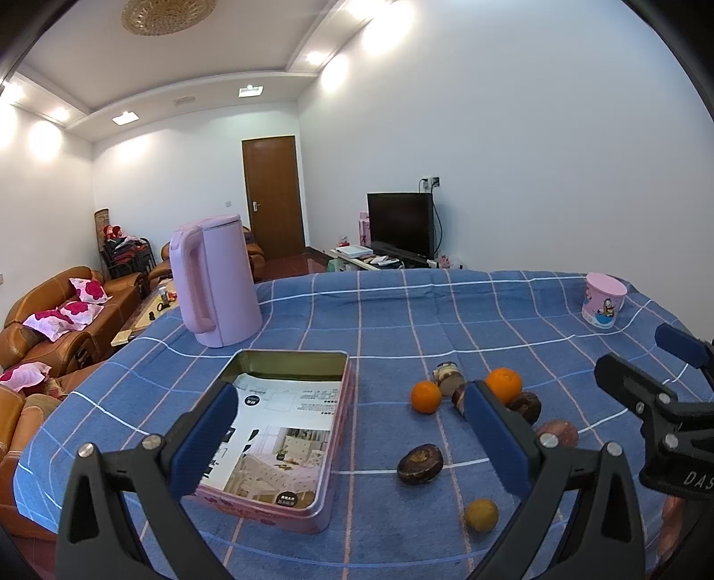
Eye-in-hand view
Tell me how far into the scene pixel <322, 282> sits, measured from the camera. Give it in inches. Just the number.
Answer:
21.2
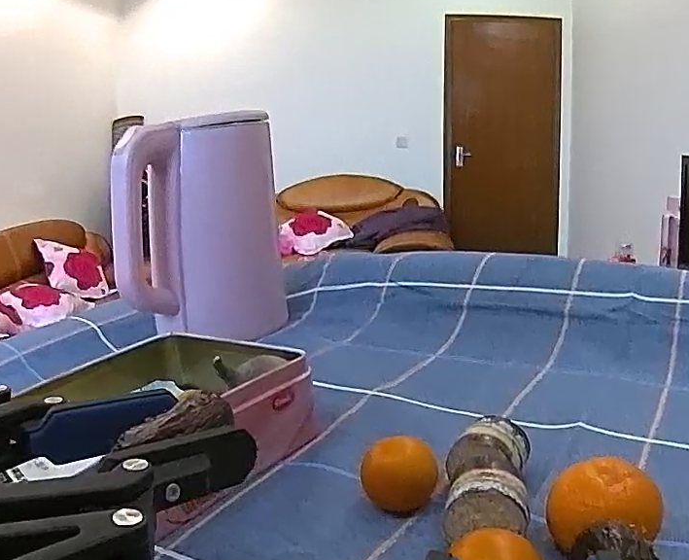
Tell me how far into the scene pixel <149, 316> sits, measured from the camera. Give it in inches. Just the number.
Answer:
25.1
